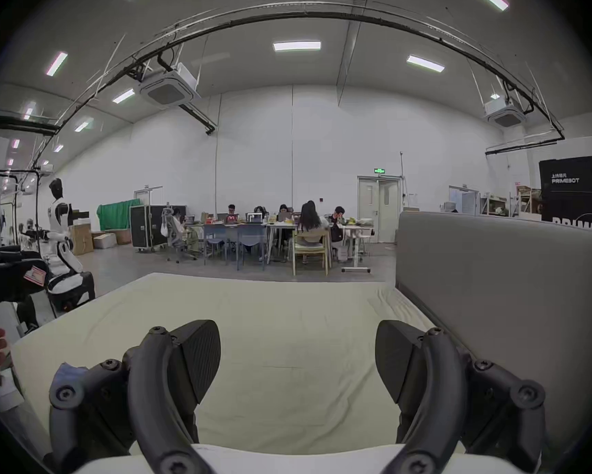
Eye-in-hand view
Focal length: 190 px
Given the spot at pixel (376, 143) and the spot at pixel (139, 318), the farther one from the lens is the spot at pixel (376, 143).
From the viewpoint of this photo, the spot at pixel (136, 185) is 6.24 m away.
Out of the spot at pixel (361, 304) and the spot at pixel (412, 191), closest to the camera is the spot at pixel (361, 304).
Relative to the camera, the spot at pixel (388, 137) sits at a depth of 5.58 m.
